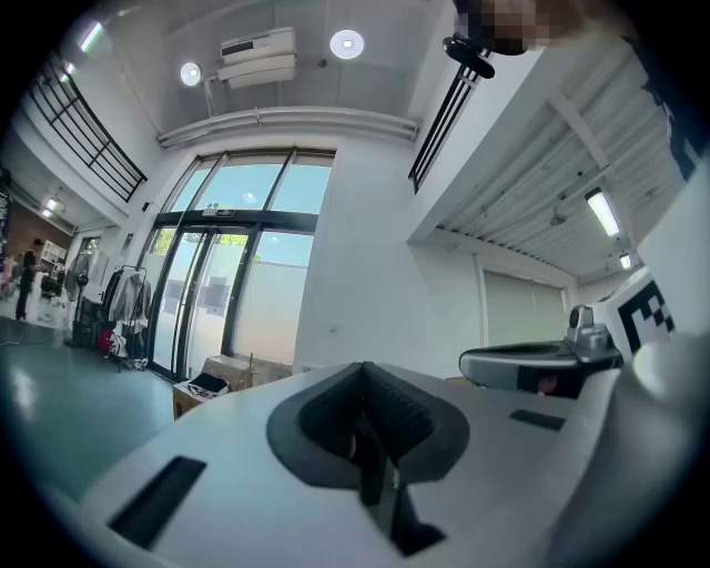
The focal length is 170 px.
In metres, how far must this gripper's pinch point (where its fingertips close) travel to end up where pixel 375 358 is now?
1.663

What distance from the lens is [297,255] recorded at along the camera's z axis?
2146 millimetres

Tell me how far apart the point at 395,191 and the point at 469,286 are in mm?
1713

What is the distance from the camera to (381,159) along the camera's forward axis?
246.1 cm

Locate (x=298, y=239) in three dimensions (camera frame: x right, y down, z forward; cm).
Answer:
(-81.3, -60.0, 222.6)

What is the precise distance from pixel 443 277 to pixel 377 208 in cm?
124.8

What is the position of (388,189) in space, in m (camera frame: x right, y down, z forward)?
(0.465, -1.370, 2.257)

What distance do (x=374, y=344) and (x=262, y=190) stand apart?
2853mm

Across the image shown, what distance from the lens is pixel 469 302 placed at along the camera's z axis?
75.69 inches

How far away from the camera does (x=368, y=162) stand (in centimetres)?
239.3

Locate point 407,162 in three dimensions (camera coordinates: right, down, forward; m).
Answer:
(0.896, -2.128, 2.537)

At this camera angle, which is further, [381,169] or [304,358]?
[381,169]

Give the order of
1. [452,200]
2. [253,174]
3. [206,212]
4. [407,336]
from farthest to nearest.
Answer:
[253,174]
[206,212]
[407,336]
[452,200]

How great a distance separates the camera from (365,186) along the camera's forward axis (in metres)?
2.212

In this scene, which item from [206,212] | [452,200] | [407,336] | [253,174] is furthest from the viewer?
[253,174]

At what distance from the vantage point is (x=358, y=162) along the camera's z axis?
2362 millimetres

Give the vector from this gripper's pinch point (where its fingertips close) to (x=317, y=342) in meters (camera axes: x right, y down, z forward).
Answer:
(-0.398, 0.547, 1.472)

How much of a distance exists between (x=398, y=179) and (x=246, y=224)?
2420mm

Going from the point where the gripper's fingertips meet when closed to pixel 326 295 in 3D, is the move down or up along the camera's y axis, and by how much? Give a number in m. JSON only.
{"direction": "down", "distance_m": 0.090}

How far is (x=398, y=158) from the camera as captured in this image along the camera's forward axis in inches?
99.84

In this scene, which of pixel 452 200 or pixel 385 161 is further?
pixel 385 161

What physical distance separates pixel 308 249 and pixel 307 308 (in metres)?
0.911

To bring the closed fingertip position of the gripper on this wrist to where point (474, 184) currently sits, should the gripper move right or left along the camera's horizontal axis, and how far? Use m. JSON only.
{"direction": "right", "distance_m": 0.945}

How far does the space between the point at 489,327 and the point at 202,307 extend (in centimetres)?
399.7

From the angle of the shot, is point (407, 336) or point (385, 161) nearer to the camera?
point (407, 336)

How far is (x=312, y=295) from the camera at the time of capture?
5.579ft

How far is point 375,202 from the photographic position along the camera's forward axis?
2.145 meters
